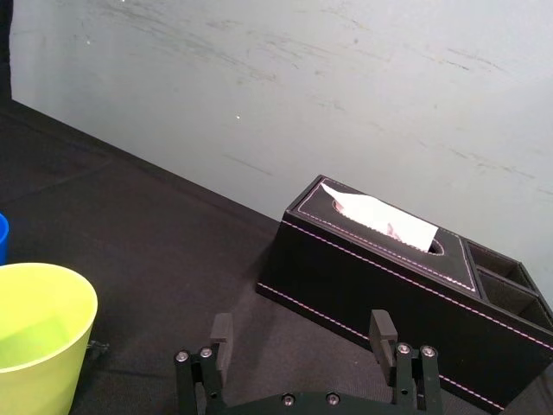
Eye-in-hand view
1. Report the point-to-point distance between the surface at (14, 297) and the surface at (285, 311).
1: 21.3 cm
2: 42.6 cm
1
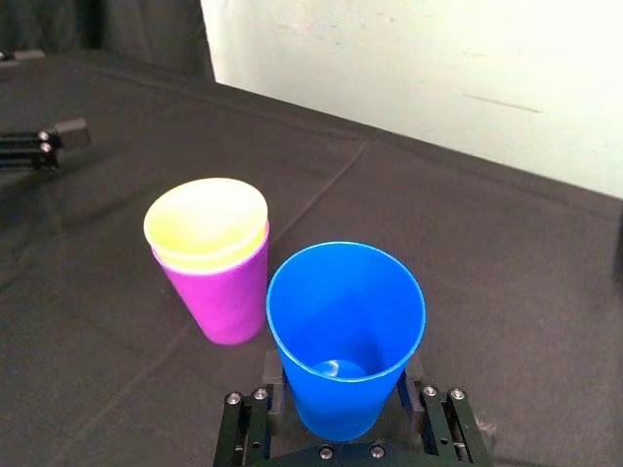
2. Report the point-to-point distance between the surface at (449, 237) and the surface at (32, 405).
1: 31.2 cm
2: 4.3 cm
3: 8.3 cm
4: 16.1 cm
1
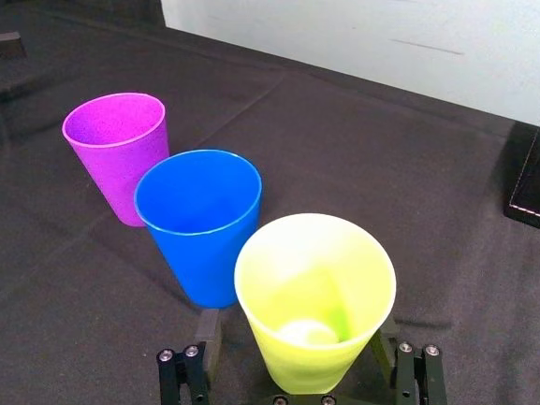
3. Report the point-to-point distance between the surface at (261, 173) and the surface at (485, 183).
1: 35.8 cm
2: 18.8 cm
2
